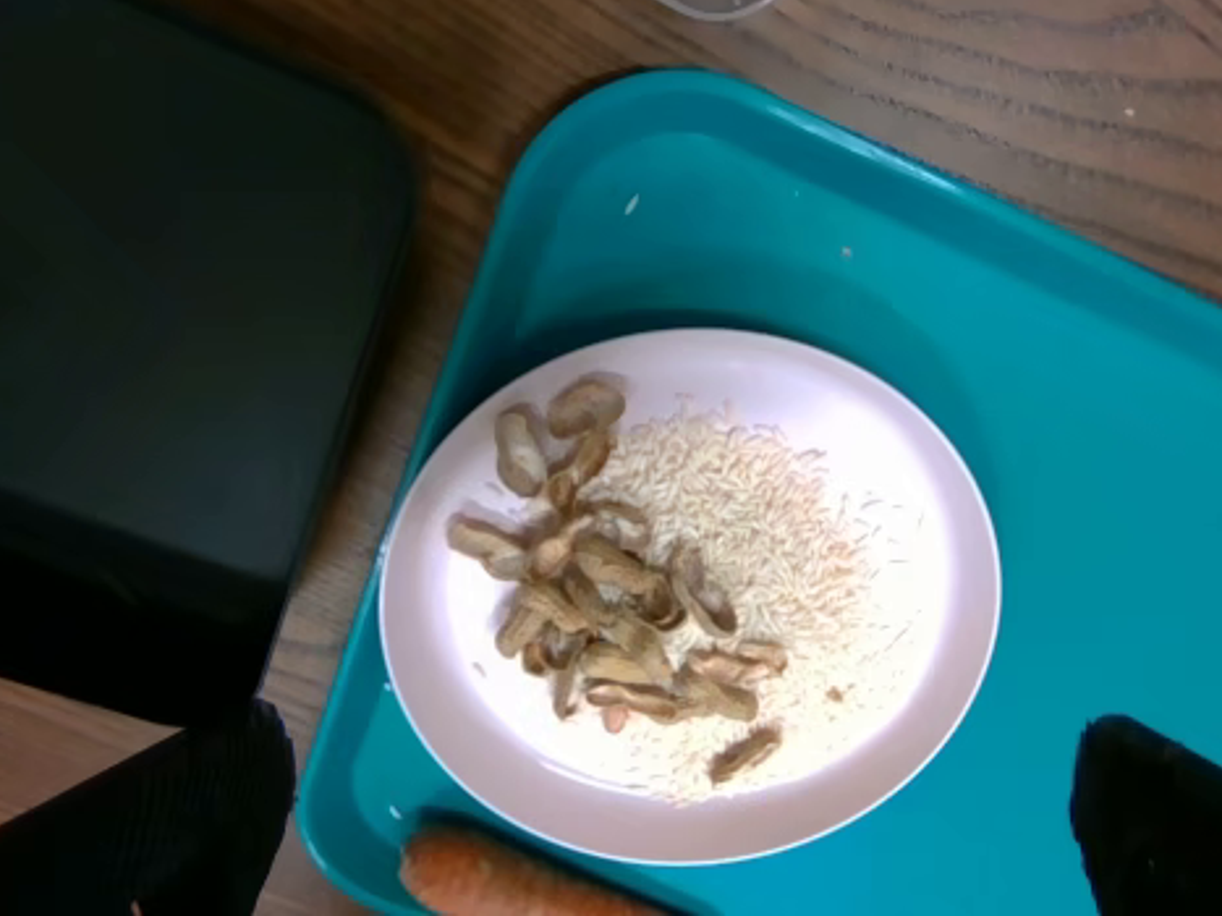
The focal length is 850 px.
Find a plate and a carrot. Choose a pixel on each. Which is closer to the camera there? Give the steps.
Plate: pixel (778, 383), depth ~ 24.6 cm
Carrot: pixel (469, 875), depth ~ 29.3 cm
Comparison: 24.6 < 29.3
Closer to the camera: plate
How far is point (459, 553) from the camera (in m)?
0.256
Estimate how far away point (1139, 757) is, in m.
0.084
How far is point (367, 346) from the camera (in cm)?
23.9
